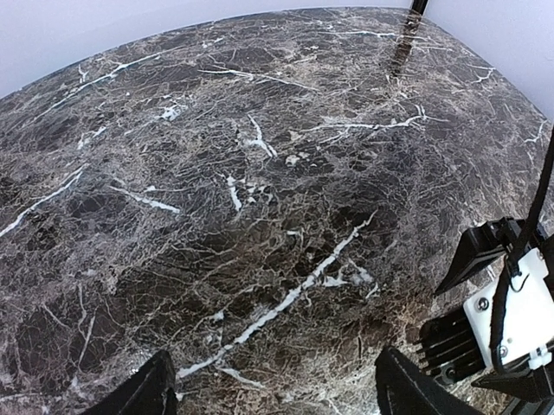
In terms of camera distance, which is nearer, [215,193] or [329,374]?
[329,374]

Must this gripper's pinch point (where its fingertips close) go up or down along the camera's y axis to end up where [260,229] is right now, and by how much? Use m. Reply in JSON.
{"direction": "up", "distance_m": 0.036}

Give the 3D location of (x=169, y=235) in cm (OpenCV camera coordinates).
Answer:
(-8.8, 2.3, 24.9)

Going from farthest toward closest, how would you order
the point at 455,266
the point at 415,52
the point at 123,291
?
the point at 415,52
the point at 123,291
the point at 455,266

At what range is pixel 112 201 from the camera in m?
0.26

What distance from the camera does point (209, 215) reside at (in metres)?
0.26

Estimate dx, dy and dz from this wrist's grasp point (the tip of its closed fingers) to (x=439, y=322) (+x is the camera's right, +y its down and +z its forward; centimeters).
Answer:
(7.7, 0.0, 2.5)

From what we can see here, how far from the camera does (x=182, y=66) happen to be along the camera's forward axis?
1.267 feet

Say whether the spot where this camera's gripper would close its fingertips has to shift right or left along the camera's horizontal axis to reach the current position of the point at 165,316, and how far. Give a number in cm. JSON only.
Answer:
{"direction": "left", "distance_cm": 8.4}

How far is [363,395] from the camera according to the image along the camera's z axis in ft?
0.61

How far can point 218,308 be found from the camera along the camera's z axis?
220 millimetres

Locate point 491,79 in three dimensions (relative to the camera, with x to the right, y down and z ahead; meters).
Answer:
(0.466, -0.271, 0.463)

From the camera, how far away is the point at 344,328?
0.22 metres

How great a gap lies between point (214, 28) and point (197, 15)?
6.9 cm

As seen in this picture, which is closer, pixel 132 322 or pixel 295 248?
pixel 132 322

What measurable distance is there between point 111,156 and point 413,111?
388mm

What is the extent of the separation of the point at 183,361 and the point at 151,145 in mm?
222

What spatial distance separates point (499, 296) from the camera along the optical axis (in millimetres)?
104

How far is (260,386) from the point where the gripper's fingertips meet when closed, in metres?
0.12

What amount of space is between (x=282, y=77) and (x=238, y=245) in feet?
0.82

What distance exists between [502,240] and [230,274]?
204 millimetres

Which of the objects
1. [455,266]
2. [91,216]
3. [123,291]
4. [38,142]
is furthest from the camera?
[38,142]

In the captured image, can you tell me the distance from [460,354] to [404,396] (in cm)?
6.2

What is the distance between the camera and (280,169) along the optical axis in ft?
0.96

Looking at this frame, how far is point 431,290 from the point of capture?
0.766 ft

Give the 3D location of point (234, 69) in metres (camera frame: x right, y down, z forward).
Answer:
(-0.050, -0.195, 0.384)

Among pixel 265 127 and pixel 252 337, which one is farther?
pixel 265 127
